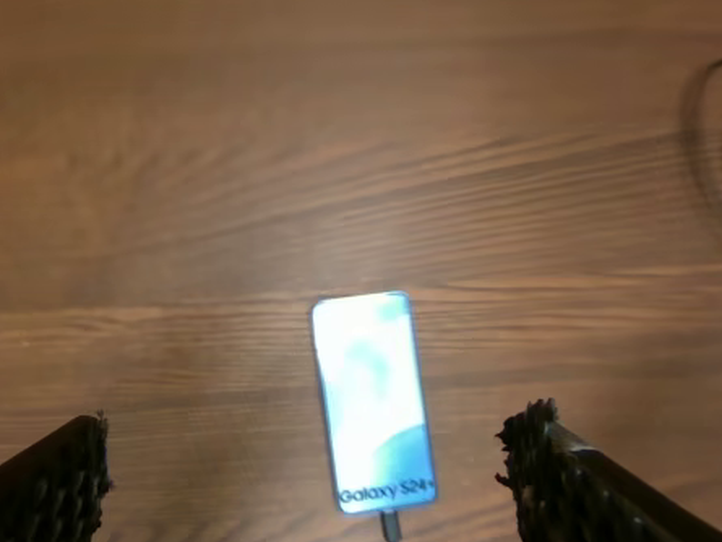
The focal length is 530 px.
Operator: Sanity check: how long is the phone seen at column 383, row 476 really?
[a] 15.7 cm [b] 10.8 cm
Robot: [a] 15.7 cm
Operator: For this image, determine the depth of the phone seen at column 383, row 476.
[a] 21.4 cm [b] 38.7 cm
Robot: [b] 38.7 cm
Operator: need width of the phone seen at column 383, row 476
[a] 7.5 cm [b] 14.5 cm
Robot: [a] 7.5 cm
